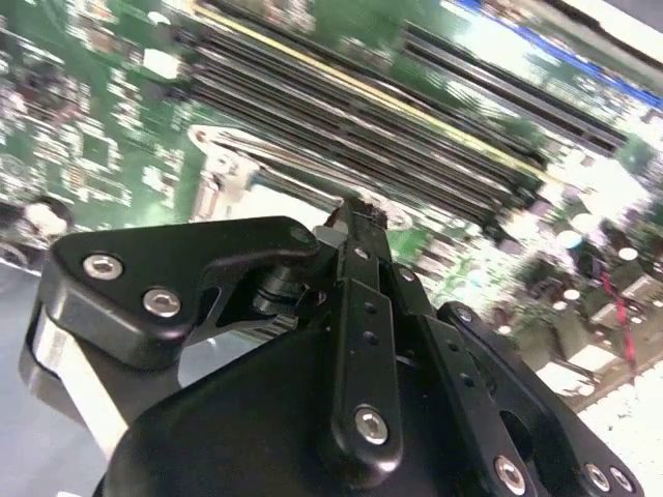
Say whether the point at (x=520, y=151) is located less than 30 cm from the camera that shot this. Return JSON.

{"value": true}

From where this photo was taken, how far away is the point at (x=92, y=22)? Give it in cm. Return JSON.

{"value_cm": 15.3}

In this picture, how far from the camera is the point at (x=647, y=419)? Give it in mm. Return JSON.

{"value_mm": 165}

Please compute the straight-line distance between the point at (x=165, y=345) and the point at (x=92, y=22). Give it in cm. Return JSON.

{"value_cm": 14.7}

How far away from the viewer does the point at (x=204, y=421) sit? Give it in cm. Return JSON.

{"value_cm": 5.9}

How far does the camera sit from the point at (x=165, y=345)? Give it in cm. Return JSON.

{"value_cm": 6.6}

